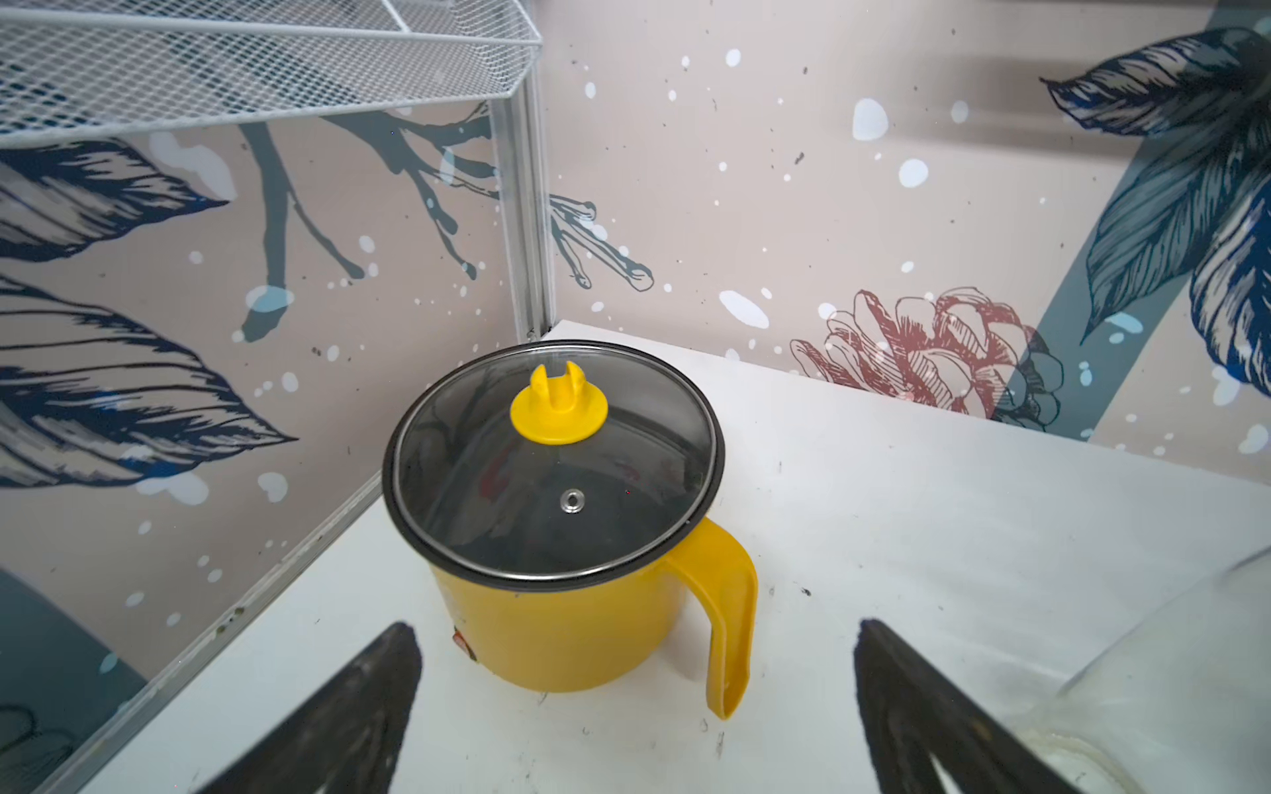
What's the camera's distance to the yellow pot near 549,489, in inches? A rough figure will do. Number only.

8

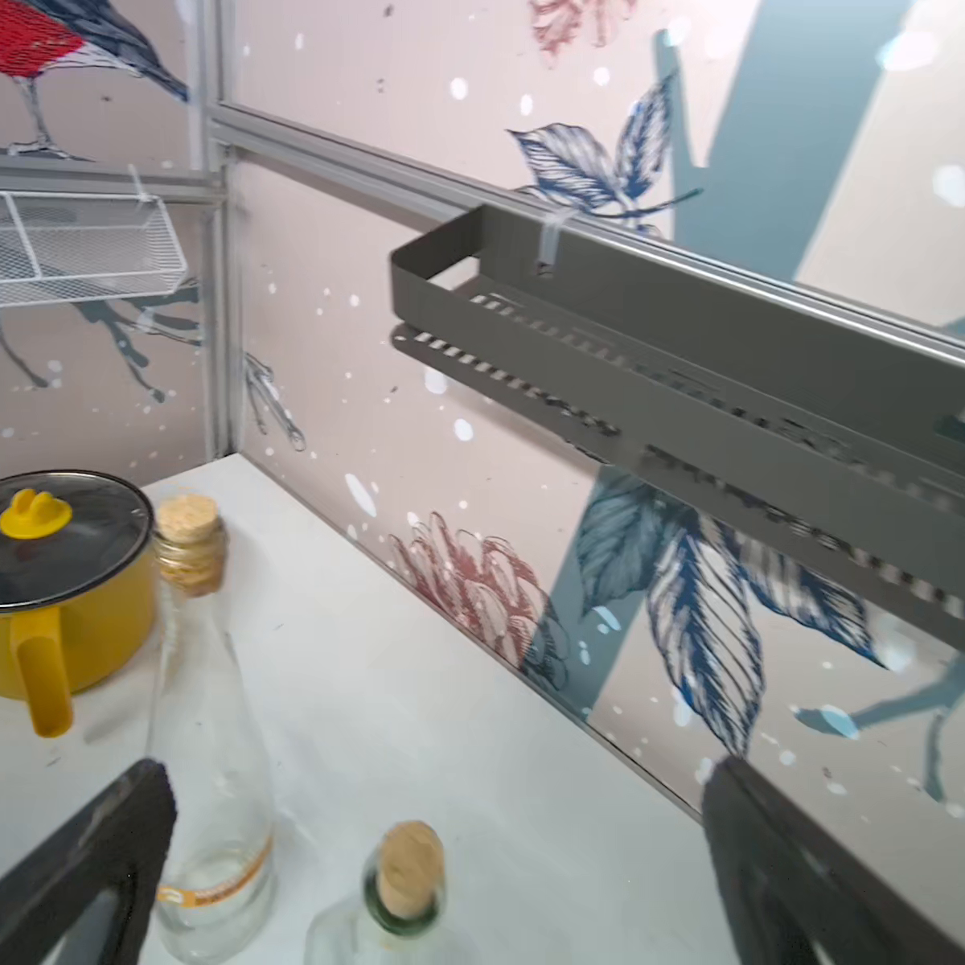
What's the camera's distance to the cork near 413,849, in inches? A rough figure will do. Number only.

7

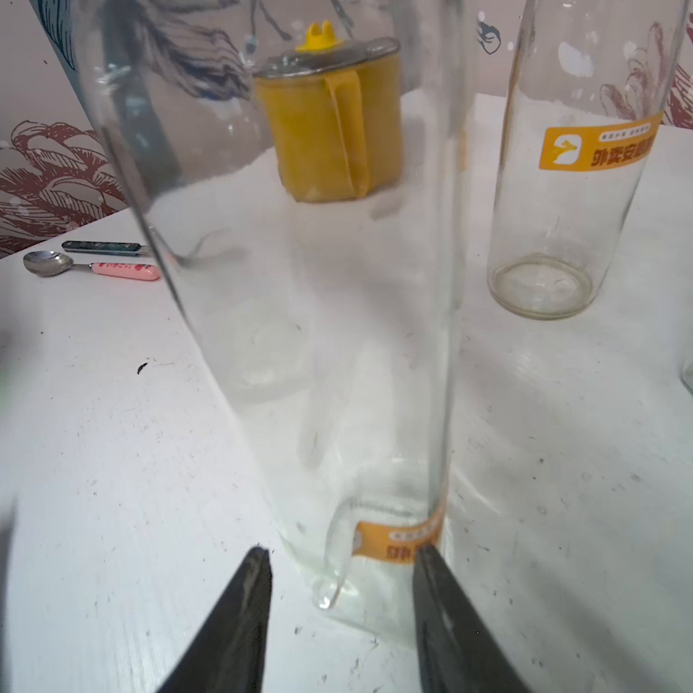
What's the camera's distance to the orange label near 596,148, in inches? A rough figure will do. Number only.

7

